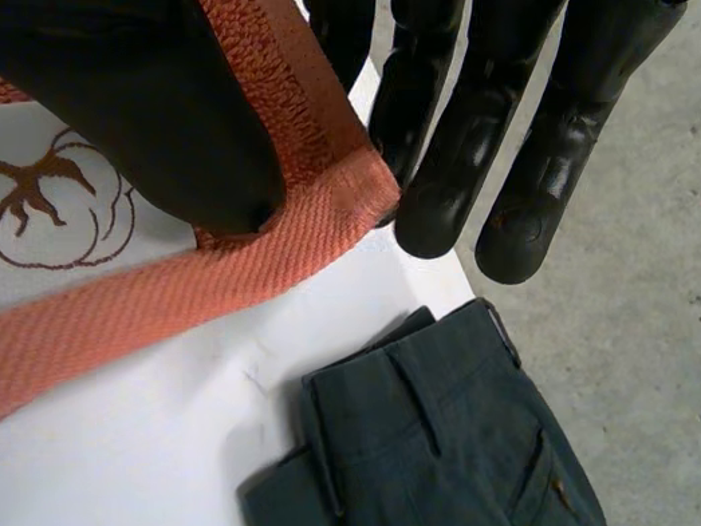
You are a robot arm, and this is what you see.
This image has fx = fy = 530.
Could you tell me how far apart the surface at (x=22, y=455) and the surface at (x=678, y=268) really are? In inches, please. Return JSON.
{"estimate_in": 22.2}
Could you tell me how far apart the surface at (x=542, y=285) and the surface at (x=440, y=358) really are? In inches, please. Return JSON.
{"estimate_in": 13.1}
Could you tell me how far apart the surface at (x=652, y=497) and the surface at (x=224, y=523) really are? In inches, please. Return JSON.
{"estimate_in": 24.4}
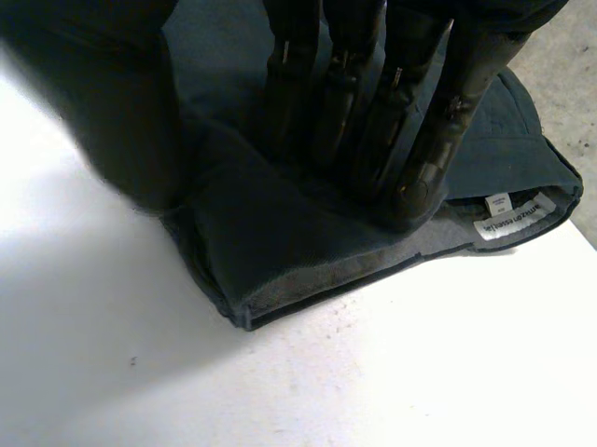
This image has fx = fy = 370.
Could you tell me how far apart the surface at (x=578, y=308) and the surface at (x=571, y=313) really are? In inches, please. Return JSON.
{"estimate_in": 1.0}
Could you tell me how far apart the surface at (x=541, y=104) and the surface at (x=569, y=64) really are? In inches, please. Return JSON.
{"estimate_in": 2.4}
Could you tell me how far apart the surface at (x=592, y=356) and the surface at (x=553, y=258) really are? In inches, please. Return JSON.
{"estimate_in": 4.6}
